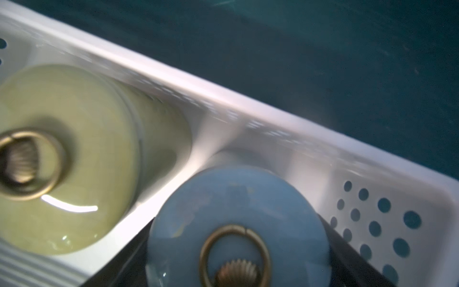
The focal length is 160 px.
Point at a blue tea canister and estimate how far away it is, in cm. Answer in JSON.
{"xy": [238, 231], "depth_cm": 6.4}
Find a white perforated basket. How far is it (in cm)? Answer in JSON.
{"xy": [386, 201], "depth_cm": 10.1}
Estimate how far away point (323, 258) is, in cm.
6.4
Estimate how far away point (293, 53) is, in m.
0.15
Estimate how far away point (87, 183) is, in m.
0.06
